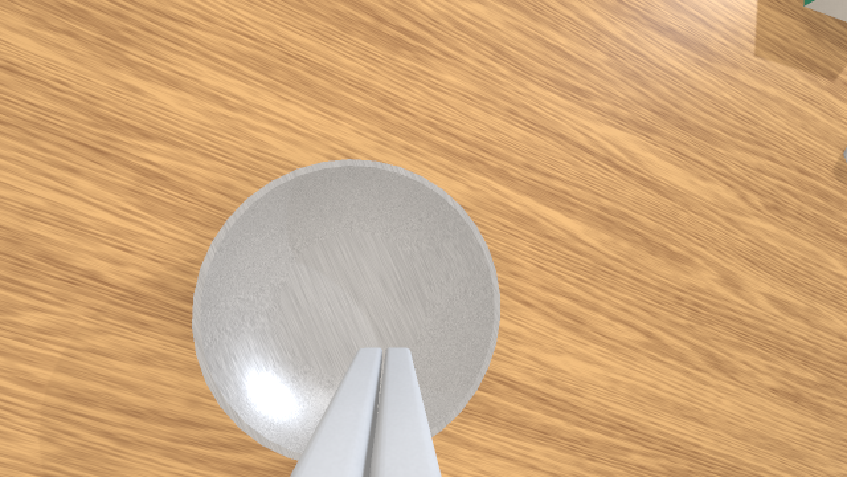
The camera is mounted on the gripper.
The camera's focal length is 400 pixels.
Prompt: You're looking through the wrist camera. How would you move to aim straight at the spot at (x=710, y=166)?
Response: 0.200 m right, 0.010 m up

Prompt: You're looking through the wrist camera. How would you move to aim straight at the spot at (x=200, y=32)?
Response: 0.097 m left, 0.086 m up

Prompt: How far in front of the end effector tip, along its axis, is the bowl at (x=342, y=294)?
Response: 0.081 m

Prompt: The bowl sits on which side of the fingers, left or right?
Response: Left

